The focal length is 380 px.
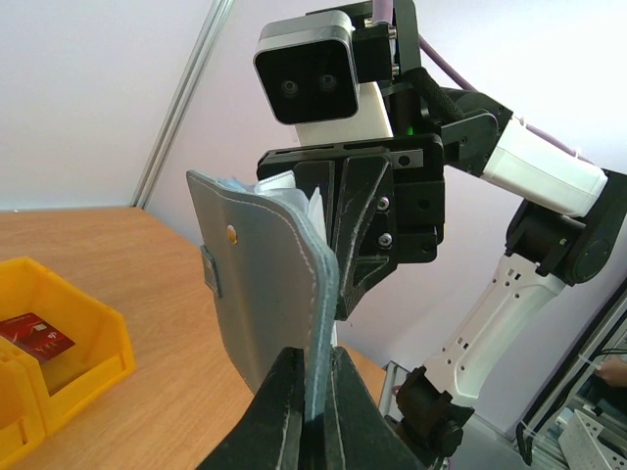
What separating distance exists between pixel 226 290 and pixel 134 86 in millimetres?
804

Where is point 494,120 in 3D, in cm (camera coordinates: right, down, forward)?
(13.7, -8.3, 28.4)

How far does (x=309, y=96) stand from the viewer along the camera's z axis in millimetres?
177

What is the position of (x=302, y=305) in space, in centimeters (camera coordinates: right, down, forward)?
(-0.2, 1.8, 9.6)

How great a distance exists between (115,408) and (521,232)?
501 millimetres

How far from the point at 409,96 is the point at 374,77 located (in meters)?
0.107

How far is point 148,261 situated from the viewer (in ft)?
2.407

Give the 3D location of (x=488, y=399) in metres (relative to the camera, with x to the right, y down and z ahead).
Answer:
(0.365, 0.344, 0.780)

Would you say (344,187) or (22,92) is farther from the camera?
(22,92)

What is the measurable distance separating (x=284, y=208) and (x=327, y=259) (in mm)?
21

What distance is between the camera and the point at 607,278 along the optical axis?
703 millimetres

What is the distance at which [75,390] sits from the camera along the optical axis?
1.195ft

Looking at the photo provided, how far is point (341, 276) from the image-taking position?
0.145 m

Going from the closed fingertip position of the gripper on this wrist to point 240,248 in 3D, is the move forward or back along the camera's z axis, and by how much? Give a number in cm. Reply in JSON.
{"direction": "forward", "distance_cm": 2.9}

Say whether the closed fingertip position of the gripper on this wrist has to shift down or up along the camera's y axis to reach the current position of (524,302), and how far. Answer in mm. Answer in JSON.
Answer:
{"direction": "down", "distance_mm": 47}

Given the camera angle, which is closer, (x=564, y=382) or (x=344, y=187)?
(x=344, y=187)

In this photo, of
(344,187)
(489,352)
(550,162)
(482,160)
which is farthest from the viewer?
(489,352)

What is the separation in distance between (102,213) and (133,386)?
500 millimetres

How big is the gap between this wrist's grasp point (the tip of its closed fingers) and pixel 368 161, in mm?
109

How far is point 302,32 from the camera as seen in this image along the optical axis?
0.161 meters

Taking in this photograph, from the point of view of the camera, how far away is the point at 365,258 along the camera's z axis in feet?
0.604

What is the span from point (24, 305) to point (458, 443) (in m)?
0.551

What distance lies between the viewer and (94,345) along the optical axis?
434mm

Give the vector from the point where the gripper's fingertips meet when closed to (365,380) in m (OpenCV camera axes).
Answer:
(0.104, 0.247, 0.630)

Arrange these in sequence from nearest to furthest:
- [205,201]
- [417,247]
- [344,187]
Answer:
[205,201], [344,187], [417,247]

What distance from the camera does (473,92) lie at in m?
0.284

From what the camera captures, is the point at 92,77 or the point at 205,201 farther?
the point at 92,77
